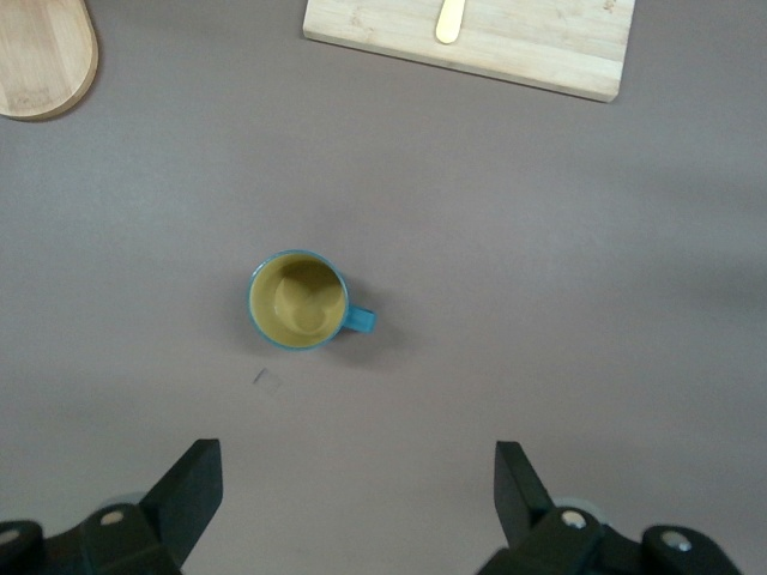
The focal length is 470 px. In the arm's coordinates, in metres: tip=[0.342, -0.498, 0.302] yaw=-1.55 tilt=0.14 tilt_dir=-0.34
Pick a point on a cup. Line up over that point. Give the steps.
Cup: at (300, 306)
Spot straight below the gripper: (363, 366)
Offset right in the image ≈ -0.062 m
Offset up in the image ≈ 0.063 m
Image right, in the arm's axes = (cos(yaw), sin(yaw)) = (cos(-1.55), sin(-1.55)) = (0.021, -1.000)
Image up, in the arm's axes = (-sin(yaw), cos(yaw)) = (1.000, 0.021)
Move = offset right * image right + offset up * image up = -0.062 * (0.021, -1.000) + 0.063 * (1.000, 0.021) = (0.062, 0.063) m
Target = tip + move = (0.342, -0.498) + (0.062, 0.063) = (0.404, -0.435) m
Length of the move = sqrt(0.062^2 + 0.063^2) = 0.088 m
Lined up already (within 0.02 m)? 0.088 >= 0.02, so no
